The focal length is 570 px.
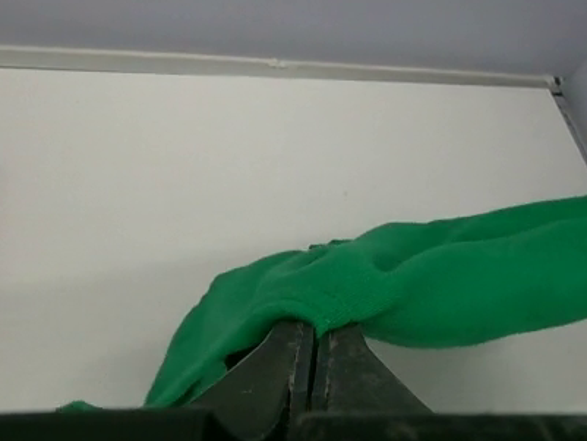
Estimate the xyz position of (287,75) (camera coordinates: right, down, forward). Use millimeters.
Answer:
(-7, -205, 826)

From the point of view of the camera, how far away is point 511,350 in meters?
0.697

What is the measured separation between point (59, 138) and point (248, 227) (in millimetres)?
235

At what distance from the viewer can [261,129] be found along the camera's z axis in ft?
2.500

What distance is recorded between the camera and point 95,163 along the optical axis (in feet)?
2.215

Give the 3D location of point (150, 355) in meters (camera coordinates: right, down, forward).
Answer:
(-0.143, 0.135, 0.583)

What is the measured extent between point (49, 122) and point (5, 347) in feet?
0.874

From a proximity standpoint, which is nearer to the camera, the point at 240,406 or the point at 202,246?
the point at 240,406

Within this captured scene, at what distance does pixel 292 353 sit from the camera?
0.339ft

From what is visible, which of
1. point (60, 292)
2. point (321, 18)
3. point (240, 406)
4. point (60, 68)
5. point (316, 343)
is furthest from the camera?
point (321, 18)

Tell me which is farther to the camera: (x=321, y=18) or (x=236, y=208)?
(x=321, y=18)

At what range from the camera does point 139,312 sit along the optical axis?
1.975ft

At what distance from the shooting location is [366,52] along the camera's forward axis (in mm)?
863

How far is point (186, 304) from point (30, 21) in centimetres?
38.8

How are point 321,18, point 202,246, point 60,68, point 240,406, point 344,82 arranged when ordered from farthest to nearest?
1. point 344,82
2. point 321,18
3. point 60,68
4. point 202,246
5. point 240,406

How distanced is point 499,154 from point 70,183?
60.5 centimetres

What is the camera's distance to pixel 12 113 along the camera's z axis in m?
0.680

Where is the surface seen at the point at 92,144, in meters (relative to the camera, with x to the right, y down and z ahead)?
(-0.229, -0.087, 0.686)

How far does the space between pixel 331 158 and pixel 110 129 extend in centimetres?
27.6

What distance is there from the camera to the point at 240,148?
0.738 m

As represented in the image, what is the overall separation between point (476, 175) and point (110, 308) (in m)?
0.535

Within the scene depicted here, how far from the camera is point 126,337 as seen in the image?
1.922ft
